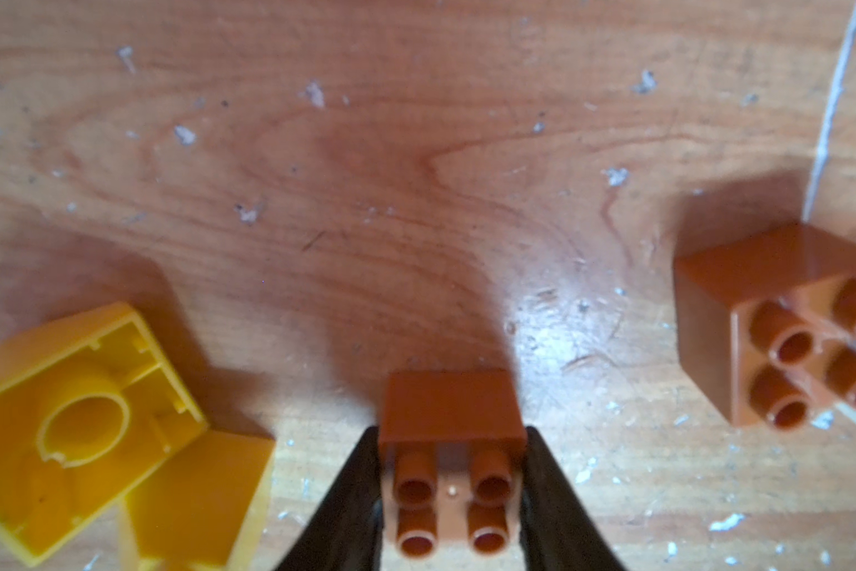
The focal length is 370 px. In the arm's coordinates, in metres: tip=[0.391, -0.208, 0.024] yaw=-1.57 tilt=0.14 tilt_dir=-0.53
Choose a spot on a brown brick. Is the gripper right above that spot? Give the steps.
Brown brick: at (448, 406)
Going straight down, the gripper lands at: (445, 443)
Offset right in the image ≈ 0.000 m
Offset up in the image ≈ 0.016 m
Image right, in the arm's axes = (cos(yaw), sin(yaw)) = (cos(-1.57), sin(-1.57)) = (0.001, -1.000)
Image up, in the arm's axes = (-sin(yaw), cos(yaw)) = (1.000, 0.001)
Move = offset right · image right + offset up · image up = 0.000 · (0.001, -1.000) + 0.016 · (1.000, 0.001) = (0.016, 0.000) m
Goal = tip + move = (0.391, -0.208) + (0.016, 0.000) = (0.407, -0.208) m
Distance to move = √(0.016² + 0.000²) = 0.016 m
Lined up (within 0.02 m)? 0.016 < 0.02, so yes
